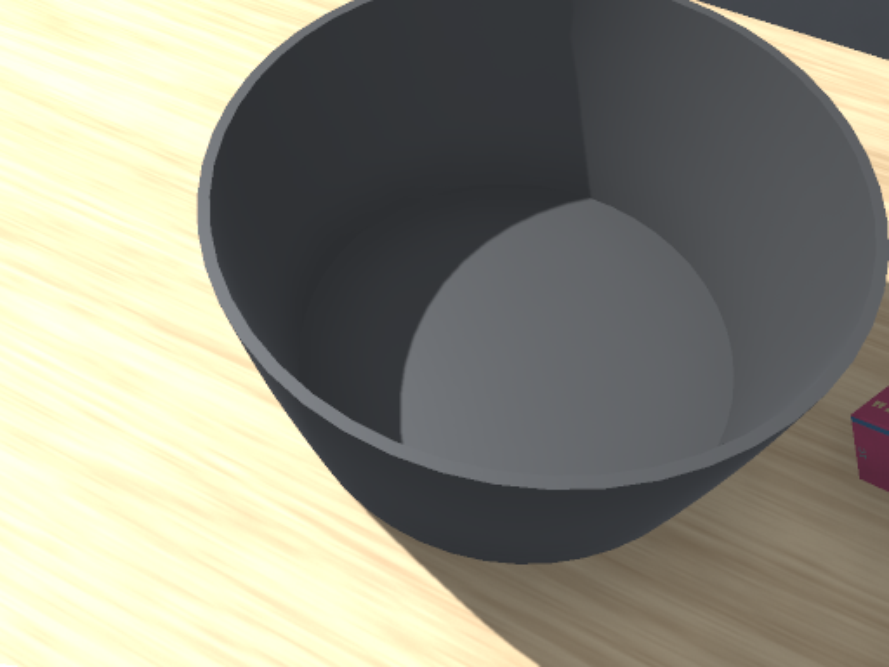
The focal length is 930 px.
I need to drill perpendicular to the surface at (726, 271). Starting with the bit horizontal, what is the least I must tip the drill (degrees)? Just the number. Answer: 11
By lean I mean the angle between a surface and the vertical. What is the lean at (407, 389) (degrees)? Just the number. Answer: 90
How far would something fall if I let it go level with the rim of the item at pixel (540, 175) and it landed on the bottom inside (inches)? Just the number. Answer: 4.3
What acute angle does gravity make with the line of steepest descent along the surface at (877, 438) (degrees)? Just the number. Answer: 0
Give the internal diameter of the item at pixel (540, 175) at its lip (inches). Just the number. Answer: 9.0
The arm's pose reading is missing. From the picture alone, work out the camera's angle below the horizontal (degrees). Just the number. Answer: 56
